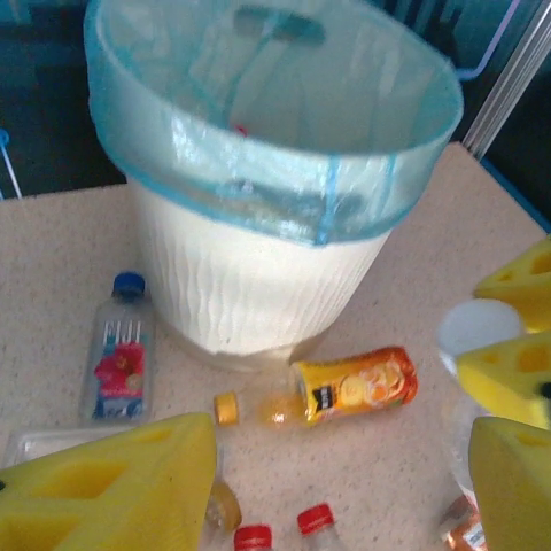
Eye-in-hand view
Operator: From the wrist camera view, how far is the yellow-capped juice bottle at 305,393 from the fingertips?
Robot: 13.1 inches
Operator: In the gripper frame, what's the up/down move from the current aim to the red-labelled bottle at 316,522?
Robot: 10.8 inches down
Operator: If you want to line up with the red-labelled bottle at 316,522, is it a left or a right move?
Robot: Left
Operator: Along the gripper's axis, how far is the red-labelled bottle at 316,522 ahead of the jaws?
Robot: 6.5 inches
